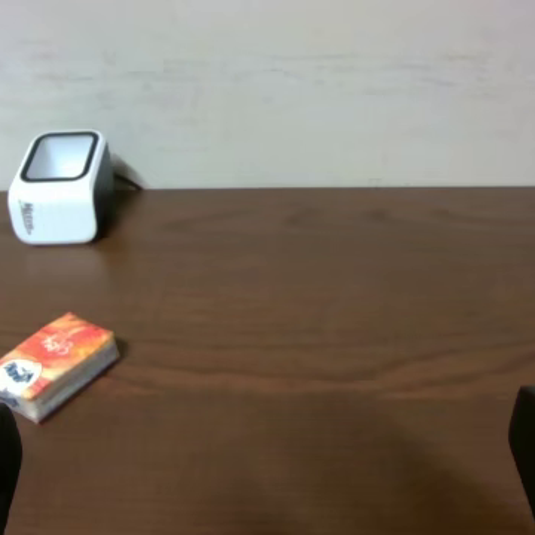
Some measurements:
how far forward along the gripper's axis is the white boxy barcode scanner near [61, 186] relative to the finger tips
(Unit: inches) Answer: 15.4 in
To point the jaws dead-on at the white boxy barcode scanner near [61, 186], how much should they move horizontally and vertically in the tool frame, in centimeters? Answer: left by 19.3 cm, down by 5.5 cm
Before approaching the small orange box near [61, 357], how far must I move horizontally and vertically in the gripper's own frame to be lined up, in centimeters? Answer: left by 12.7 cm, down by 11.3 cm
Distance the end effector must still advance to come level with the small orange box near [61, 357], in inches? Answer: 7.4 in
